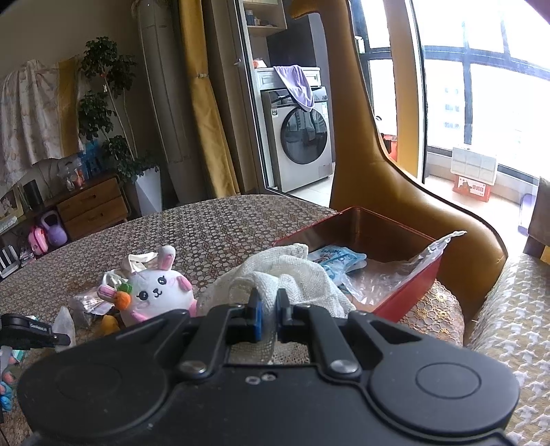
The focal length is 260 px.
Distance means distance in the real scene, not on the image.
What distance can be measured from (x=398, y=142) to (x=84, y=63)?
1.94 m

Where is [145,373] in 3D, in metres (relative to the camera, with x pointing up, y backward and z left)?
(-0.037, -0.055, 0.033)

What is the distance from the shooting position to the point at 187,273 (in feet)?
1.38

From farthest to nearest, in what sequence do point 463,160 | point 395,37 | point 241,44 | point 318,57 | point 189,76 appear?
1. point 318,57
2. point 463,160
3. point 189,76
4. point 241,44
5. point 395,37

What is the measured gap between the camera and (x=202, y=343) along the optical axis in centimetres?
7.2

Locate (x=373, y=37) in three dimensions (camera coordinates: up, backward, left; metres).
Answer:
(1.965, -1.831, -1.032)

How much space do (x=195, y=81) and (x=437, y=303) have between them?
5.389 feet

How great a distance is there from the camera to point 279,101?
160.7 cm

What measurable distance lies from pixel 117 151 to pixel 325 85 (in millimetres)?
1726

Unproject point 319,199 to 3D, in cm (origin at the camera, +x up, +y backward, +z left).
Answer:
(25.6, -181.6, -35.7)

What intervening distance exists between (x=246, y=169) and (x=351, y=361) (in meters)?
1.70

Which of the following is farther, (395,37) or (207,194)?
(207,194)

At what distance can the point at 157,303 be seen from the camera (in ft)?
0.90

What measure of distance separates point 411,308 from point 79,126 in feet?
6.63

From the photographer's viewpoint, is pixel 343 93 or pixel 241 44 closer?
pixel 343 93

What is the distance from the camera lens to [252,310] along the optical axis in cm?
10.4

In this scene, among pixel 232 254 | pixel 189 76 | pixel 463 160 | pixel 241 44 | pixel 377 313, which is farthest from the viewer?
pixel 463 160

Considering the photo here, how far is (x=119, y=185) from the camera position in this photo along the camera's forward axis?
152.7cm

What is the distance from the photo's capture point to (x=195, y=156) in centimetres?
167.4

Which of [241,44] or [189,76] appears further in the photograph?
[189,76]

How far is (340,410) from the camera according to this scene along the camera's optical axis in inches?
1.78

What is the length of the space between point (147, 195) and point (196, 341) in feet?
6.01

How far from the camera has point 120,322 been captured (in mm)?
314
